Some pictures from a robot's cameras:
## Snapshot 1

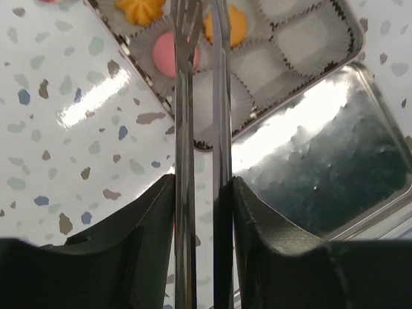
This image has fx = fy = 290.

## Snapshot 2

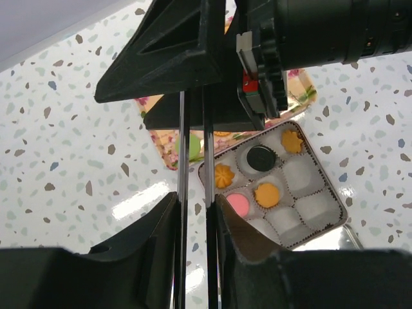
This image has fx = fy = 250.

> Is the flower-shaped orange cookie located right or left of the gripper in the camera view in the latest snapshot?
Right
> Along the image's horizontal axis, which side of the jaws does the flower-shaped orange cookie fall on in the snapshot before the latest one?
Left
